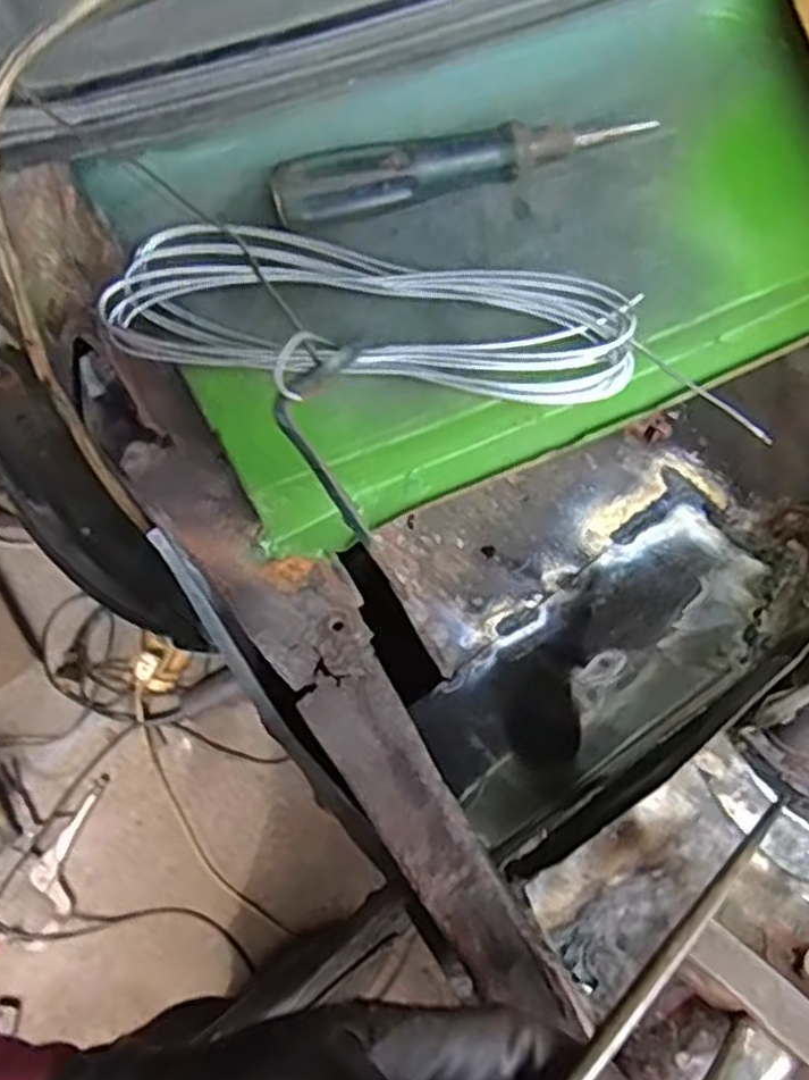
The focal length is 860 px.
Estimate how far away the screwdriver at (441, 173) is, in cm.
34.9
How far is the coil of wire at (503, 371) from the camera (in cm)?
35.1
